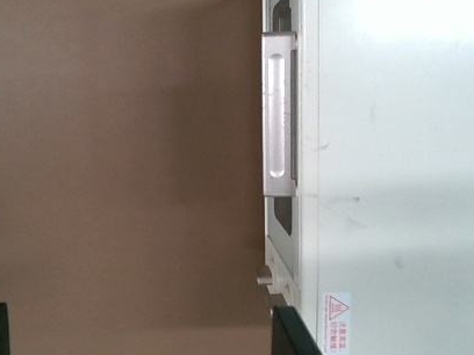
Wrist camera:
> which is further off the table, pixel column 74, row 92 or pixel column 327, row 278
Pixel column 327, row 278.
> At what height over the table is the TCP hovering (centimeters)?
40.6 centimeters.
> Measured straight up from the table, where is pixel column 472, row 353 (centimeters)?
20.7 centimeters.
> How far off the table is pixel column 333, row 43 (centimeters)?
20.5 centimeters.
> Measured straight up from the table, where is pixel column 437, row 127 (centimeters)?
20.8 centimeters.
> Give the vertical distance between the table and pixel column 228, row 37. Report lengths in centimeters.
0.0 centimeters.
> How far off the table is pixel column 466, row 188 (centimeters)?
20.8 centimeters.
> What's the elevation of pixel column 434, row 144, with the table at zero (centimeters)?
20.8 centimeters.
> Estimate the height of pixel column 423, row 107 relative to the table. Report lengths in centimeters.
20.7 centimeters.
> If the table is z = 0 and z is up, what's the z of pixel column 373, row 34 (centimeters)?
20.6 centimeters.
